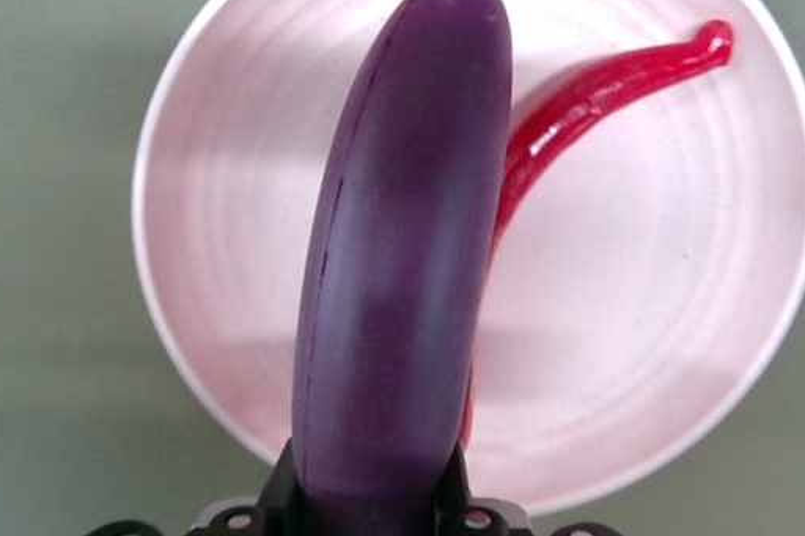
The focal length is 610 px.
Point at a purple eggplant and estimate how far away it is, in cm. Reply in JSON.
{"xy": [411, 184], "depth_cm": 11.1}
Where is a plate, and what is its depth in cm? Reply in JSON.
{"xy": [651, 268], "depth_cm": 20.3}
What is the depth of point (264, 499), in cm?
12.7
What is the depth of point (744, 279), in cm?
19.5
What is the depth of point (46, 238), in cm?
20.6
